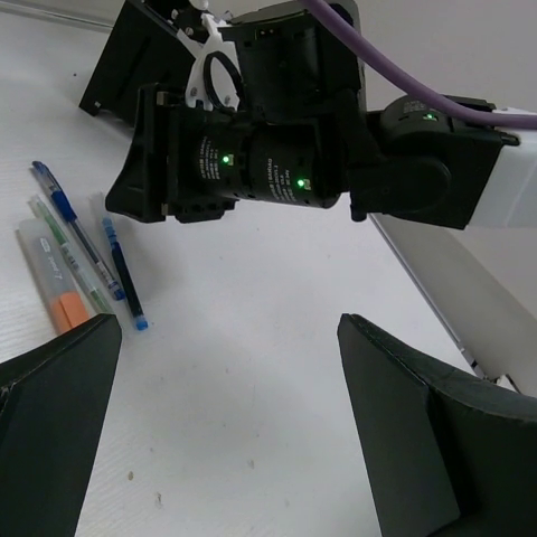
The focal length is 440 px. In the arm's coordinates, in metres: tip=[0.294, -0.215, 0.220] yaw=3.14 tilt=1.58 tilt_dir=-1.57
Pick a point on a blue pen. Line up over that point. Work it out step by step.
Blue pen: pixel (46, 179)
Where the gripper would land: (57, 468)
Offset right in the image ~ -0.074 m
Offset up in the image ~ 0.232 m
Image right, in the arm's axes = (cos(yaw), sin(yaw)) = (cos(3.14), sin(3.14)) = (-1.000, 0.002)
Image up, in the arm's axes = (-sin(yaw), cos(yaw)) = (-0.002, -1.000)
Move = offset right * image right + offset up * image up = -0.074 * (-1.000, 0.002) + 0.232 * (-0.002, -1.000) = (0.074, -0.232) m
Target = tip + move = (0.294, -0.215) + (0.074, -0.232) = (0.368, -0.447) m
Length of the move = sqrt(0.074**2 + (-0.232)**2) = 0.244 m
Lined up to begin with (within 0.02 m)? 0.244 >= 0.02, so no
